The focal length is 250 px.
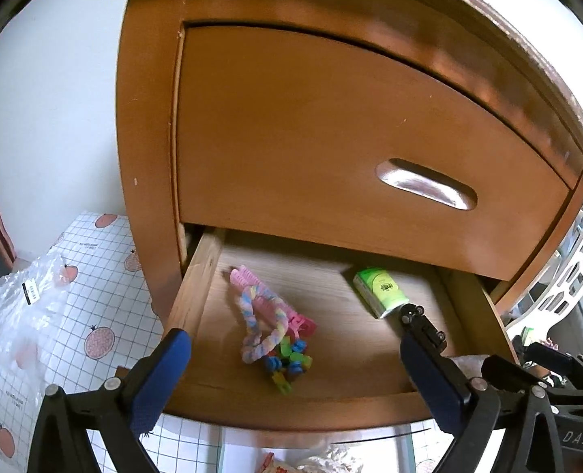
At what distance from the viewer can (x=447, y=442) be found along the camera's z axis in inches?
10.65

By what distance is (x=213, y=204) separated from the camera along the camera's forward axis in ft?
0.581

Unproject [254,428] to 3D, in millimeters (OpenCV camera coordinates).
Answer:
(-17, 88, 89)

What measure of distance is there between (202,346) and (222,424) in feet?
0.410

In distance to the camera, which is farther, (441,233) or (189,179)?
(441,233)

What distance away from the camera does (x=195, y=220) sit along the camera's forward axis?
186 millimetres

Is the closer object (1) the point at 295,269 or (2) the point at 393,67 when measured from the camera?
(2) the point at 393,67

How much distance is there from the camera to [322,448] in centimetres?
26.4

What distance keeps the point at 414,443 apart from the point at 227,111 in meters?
0.512

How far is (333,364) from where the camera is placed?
0.709 ft

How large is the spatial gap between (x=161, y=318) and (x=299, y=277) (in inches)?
7.06

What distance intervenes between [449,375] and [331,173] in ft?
0.444

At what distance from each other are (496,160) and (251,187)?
19.1 centimetres

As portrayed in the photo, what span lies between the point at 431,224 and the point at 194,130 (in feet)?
0.623

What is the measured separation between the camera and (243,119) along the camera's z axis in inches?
5.48

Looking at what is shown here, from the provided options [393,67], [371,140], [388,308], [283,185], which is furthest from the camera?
[388,308]

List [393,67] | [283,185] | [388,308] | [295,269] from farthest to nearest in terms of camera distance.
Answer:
[295,269] > [388,308] > [283,185] > [393,67]

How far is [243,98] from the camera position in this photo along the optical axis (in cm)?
13.0

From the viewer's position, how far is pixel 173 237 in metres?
0.188

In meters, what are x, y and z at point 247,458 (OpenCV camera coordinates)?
(-0.063, 0.304, 0.239)

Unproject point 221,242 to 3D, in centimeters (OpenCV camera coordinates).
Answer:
(-8.4, 0.6, 29.5)

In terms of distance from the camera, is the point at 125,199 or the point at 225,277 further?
the point at 225,277

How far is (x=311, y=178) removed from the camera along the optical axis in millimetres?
164
